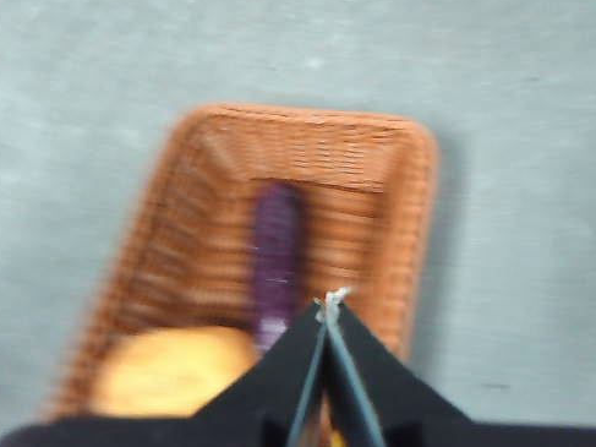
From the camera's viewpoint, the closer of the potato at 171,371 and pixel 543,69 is the potato at 171,371.
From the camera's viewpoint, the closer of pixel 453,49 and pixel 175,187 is pixel 175,187.
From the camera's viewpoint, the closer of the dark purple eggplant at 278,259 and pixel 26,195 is the dark purple eggplant at 278,259.
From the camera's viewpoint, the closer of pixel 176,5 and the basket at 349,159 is the basket at 349,159.
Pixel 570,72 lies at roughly 42.7cm from the camera.
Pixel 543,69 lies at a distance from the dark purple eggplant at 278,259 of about 26.9cm.
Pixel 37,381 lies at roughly 41.4cm from the camera.
